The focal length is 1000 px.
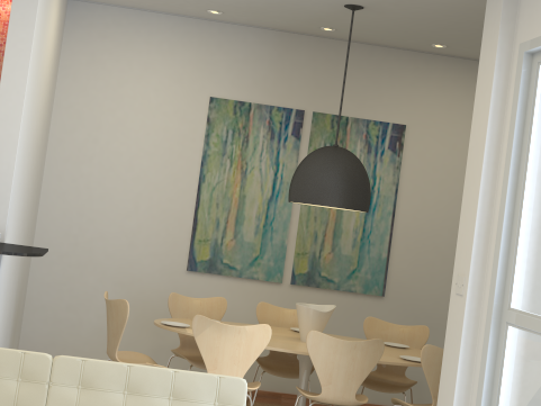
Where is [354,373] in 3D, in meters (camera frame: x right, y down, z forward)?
(0.53, 1.09, 6.50)

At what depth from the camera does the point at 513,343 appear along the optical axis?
5.33 meters

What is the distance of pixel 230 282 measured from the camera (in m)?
8.57

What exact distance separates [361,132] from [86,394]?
17.2ft

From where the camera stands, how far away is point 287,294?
8.64 m

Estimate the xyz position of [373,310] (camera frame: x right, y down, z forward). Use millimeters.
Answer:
(887, 930, 8765)

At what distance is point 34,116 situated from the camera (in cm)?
665

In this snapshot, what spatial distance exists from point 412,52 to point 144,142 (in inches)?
97.5

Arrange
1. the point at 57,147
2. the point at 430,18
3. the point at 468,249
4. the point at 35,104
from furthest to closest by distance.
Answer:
the point at 57,147
the point at 430,18
the point at 35,104
the point at 468,249

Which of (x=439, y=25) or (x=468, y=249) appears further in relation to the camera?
(x=439, y=25)

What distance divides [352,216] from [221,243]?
1.17 meters

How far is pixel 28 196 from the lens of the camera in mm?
7123

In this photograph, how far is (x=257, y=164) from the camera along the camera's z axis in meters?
8.57

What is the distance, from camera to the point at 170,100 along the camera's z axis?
8.47m

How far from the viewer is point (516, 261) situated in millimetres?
5416

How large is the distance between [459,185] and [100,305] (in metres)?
3.29

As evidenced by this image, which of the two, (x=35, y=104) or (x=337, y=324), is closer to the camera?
(x=35, y=104)

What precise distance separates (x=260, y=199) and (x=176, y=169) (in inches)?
30.4

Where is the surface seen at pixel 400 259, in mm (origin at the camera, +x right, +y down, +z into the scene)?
(1126, 485, 8806)

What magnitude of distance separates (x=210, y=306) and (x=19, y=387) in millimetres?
4047

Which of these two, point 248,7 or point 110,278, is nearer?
point 248,7

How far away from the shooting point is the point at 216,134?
8.51 metres

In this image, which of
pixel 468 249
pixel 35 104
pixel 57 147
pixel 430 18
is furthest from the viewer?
pixel 57 147
